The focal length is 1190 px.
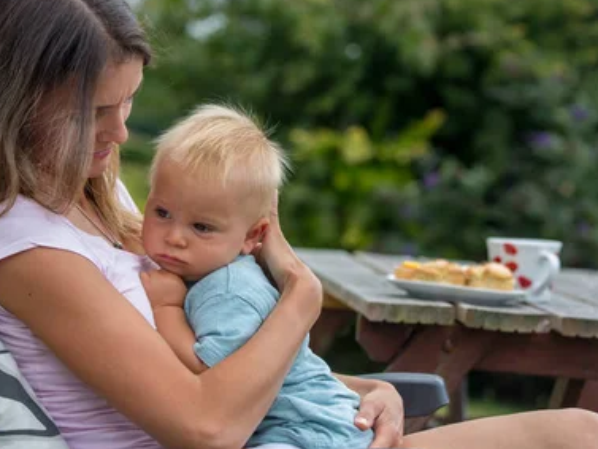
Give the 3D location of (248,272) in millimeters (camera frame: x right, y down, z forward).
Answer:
(-82, 77, 1925)

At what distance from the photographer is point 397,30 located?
21.2ft

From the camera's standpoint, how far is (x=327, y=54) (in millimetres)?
6607

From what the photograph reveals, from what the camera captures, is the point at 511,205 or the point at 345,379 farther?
the point at 511,205

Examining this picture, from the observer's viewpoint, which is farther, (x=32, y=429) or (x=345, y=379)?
(x=345, y=379)

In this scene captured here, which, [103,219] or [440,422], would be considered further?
[440,422]

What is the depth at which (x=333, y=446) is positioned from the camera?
1.90 metres

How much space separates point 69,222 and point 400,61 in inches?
198

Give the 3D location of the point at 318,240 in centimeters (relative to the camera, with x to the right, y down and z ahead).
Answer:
(10, 8, 623)

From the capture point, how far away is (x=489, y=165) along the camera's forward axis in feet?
20.7

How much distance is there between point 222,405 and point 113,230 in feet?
1.75

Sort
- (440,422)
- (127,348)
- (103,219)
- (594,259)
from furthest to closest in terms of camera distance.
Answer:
(594,259)
(440,422)
(103,219)
(127,348)

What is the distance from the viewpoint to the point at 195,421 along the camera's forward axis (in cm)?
163

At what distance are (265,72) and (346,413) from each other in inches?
197

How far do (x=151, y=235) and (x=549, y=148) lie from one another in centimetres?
422

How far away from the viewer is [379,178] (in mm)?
6256

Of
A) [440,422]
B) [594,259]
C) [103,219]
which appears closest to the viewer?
[103,219]

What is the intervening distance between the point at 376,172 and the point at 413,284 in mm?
3628

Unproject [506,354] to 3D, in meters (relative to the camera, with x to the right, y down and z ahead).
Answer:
(0.46, 0.29, 2.67)

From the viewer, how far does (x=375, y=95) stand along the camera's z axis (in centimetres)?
679

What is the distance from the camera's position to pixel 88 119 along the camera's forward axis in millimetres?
1784

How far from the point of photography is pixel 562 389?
3.19 metres

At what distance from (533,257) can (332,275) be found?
21.0 inches
